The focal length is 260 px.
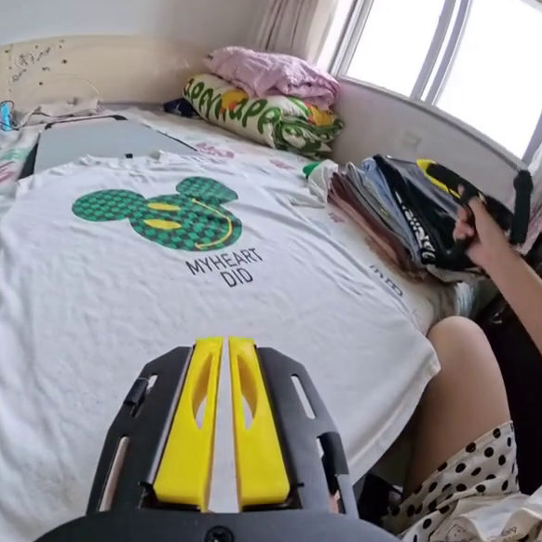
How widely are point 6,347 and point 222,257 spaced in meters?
0.377

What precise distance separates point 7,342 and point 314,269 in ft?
1.789

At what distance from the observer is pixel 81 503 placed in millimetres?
127

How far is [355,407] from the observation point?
32.2 centimetres

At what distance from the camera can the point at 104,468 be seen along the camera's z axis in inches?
1.87

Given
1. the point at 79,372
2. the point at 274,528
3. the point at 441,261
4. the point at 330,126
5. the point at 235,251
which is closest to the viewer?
the point at 274,528

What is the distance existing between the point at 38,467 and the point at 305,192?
1044 mm

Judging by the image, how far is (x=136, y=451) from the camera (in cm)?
5.5

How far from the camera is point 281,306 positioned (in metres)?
0.430

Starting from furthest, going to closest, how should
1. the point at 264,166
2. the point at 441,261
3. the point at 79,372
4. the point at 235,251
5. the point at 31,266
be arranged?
1. the point at 264,166
2. the point at 441,261
3. the point at 235,251
4. the point at 31,266
5. the point at 79,372

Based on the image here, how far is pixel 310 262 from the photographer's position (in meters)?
0.572

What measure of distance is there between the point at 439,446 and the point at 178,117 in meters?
2.693

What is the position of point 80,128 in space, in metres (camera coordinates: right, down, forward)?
(-1.067, -0.945, 1.223)

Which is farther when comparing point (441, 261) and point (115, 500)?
point (441, 261)

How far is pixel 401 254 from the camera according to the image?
83.9 cm

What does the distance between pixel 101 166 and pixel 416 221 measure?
0.993m

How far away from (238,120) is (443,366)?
1.968 meters

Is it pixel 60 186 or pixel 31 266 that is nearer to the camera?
pixel 31 266

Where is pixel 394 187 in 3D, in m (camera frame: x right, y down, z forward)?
(0.449, -0.315, 0.910)

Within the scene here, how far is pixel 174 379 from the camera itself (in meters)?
0.085

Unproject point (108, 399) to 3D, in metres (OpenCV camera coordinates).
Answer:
(-0.171, 0.131, 0.217)

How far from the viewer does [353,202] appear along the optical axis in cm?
103.0

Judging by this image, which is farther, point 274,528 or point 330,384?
point 330,384
